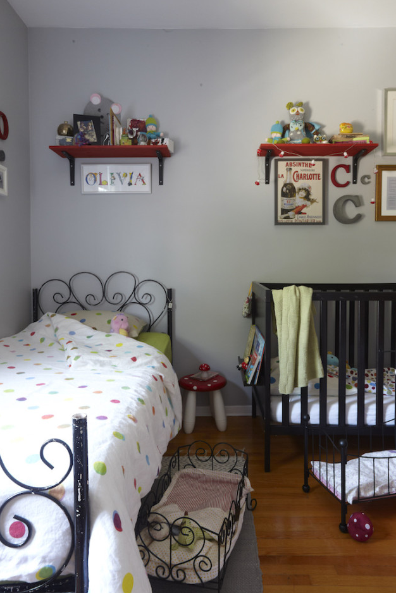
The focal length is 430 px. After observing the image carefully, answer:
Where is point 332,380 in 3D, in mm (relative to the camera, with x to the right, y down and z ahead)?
(721, 449, 2328)

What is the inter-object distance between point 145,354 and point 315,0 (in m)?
2.16

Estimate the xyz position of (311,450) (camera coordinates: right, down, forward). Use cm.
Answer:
(61, 82, 234)

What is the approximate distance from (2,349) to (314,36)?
2.60m

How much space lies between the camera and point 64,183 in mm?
2785

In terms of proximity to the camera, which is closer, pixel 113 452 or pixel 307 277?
pixel 113 452

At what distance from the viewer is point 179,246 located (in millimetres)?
2810

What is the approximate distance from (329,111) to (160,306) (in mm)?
1655

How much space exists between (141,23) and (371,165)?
1692 millimetres

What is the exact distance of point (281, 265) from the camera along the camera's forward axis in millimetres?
2810

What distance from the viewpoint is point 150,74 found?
8.96 ft

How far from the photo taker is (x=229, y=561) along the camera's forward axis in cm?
146

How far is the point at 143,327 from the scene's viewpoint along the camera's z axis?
274 centimetres

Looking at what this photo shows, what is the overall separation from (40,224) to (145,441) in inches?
74.7

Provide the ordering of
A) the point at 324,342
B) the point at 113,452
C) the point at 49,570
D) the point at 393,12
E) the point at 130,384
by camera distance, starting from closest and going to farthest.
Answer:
the point at 49,570 → the point at 113,452 → the point at 130,384 → the point at 324,342 → the point at 393,12

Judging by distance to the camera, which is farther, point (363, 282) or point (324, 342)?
point (363, 282)

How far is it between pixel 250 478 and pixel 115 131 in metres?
2.05

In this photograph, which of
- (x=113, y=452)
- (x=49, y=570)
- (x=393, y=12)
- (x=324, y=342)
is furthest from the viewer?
(x=393, y=12)

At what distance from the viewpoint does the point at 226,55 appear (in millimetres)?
2716

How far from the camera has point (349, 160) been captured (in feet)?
9.00

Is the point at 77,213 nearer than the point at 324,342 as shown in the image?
No

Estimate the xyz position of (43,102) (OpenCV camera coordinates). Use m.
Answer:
(-0.98, -1.23, 2.74)

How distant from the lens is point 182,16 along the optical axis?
8.45ft
